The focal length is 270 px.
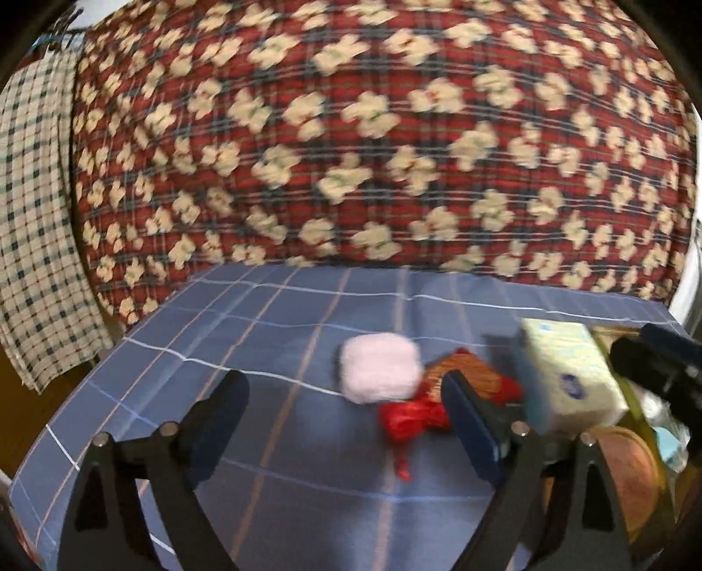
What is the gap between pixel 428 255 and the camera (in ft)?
1.397

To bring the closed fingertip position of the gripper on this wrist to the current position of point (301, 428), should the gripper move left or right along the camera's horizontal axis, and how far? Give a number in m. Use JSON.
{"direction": "left", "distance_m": 0.033}

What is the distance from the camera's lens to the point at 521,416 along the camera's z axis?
0.189 m

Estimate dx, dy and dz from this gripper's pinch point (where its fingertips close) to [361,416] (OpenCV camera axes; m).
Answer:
(0.015, 0.060, 0.075)

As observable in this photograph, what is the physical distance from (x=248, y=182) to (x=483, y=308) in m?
0.413

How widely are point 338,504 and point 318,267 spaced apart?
0.380 m

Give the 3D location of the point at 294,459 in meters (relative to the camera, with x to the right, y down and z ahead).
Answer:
(-0.036, 0.116, 0.170)

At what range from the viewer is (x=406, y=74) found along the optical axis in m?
0.269

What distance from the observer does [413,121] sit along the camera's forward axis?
0.306 metres

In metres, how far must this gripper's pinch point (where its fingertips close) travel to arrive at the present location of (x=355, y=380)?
0.085

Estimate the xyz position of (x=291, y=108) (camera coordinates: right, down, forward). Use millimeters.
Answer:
(-77, -284, 317)

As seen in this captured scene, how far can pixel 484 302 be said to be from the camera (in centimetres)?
36.0

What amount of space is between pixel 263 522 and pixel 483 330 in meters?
0.311

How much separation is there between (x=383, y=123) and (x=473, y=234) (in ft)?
0.732

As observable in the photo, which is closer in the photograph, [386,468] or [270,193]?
[386,468]

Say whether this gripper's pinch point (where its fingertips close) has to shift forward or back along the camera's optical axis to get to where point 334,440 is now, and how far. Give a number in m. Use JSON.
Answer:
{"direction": "forward", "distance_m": 0.055}

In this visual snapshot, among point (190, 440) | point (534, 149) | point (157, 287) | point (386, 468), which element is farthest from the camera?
point (157, 287)

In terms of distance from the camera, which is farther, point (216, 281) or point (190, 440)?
point (216, 281)

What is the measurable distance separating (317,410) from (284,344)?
9.9 cm

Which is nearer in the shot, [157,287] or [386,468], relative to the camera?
[386,468]

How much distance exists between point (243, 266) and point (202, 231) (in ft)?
0.409

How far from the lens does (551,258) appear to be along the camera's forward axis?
1.280 ft

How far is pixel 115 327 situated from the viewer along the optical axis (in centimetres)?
58.3

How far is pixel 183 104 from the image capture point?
319 mm

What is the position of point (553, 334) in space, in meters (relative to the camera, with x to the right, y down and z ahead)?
(0.205, 0.033, 0.202)

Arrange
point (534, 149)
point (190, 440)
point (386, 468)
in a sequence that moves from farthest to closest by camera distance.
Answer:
point (534, 149) > point (386, 468) > point (190, 440)

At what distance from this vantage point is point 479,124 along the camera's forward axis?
0.290m
